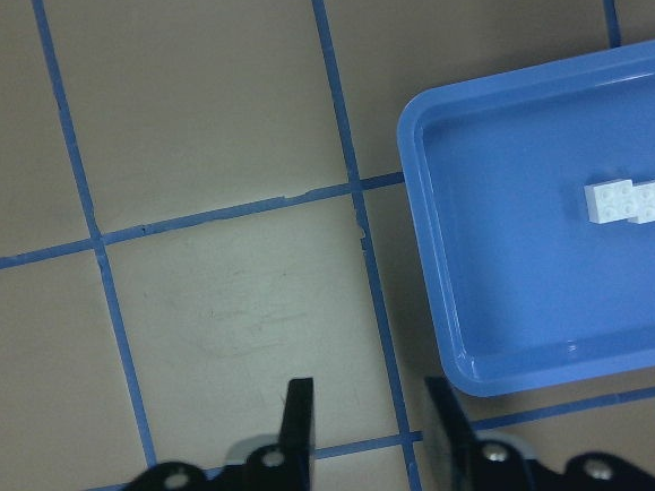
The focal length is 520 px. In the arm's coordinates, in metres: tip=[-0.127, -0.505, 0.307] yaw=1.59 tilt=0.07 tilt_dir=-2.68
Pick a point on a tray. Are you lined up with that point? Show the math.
Tray: at (505, 242)
Where the gripper would land: (353, 267)
Gap right in the picture ≈ 0.134 m
Gap up in the picture ≈ 0.019 m
Picture right, in the arm's axes = (cos(yaw), sin(yaw)) = (cos(1.59), sin(1.59)) = (-0.019, 1.000)
Picture up, in the arm's axes = (-sin(yaw), cos(yaw)) = (-1.000, -0.019)
Move = gap right × picture right + gap up × picture up = 0.134 × (-0.019, 1.000) + 0.019 × (-1.000, -0.019) = (-0.022, 0.134) m
Goal = tip + move = (-0.127, -0.505) + (-0.022, 0.134) = (-0.149, -0.371) m
Distance to move = √((-0.022)² + 0.134²) = 0.136 m
Lined up (within 0.02 m)? 0.136 ≥ 0.02, so no
